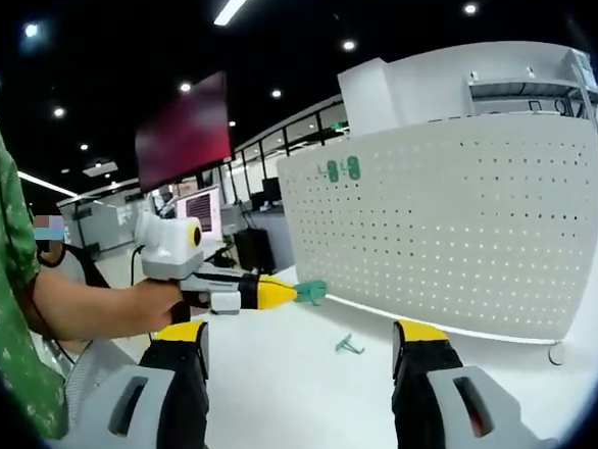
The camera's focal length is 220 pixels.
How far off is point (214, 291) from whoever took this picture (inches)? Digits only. 7.9
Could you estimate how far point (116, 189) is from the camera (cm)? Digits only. 421.4
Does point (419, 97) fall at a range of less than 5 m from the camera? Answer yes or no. yes
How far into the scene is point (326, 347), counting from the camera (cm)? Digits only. 36.3
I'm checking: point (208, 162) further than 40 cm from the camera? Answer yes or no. yes
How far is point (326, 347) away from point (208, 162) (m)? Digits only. 0.659
